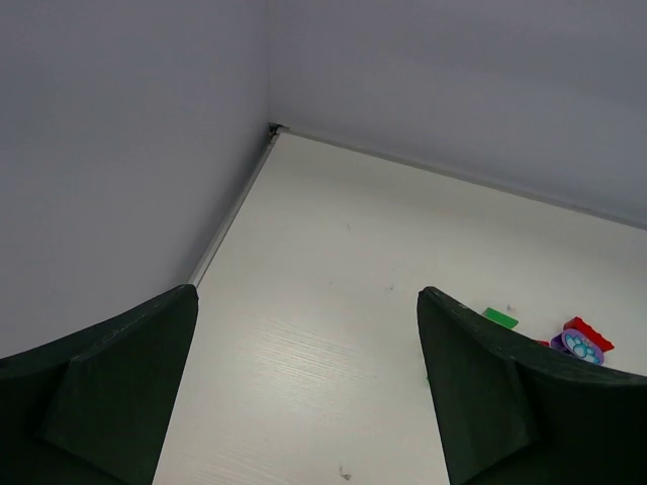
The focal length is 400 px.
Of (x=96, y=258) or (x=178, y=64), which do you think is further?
(x=178, y=64)

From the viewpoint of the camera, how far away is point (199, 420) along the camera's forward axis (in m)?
0.50

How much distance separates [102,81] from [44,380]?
37.3 cm

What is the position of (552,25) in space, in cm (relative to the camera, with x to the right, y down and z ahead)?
(32.5, -31.1, 54.4)

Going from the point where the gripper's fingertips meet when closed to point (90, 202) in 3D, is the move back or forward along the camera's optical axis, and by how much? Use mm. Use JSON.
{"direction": "forward", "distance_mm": 238}

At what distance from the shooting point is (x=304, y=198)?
0.72 metres

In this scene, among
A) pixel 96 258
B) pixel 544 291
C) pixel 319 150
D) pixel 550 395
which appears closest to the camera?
pixel 550 395

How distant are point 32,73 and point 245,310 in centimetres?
38.8

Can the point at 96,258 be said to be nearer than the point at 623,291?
Yes

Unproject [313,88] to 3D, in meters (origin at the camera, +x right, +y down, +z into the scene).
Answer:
(-0.011, -0.298, 0.732)

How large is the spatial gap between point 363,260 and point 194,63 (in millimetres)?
378

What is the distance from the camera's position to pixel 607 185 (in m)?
0.71

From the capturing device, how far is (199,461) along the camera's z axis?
47.8cm

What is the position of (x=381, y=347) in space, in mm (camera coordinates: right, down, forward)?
(90, 143, 574)

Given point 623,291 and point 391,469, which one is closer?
point 391,469

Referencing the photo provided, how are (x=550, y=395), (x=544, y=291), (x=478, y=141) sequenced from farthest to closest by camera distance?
(x=478, y=141), (x=544, y=291), (x=550, y=395)

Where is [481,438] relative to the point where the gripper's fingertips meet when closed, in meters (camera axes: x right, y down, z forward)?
(0.043, 0.027, -0.059)

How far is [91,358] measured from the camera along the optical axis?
0.08 metres

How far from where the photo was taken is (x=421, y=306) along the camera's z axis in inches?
5.69

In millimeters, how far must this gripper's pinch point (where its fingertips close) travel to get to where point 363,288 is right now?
484

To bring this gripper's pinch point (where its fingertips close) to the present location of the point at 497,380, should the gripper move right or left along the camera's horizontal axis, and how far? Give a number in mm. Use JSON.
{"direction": "right", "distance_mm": 43}

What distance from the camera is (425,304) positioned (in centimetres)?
13.8

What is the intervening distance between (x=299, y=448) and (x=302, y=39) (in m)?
0.63

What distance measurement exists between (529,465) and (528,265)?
0.68m

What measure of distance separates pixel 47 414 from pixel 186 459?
1.586 ft

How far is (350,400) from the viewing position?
0.53 meters

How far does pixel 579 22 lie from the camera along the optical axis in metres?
0.53
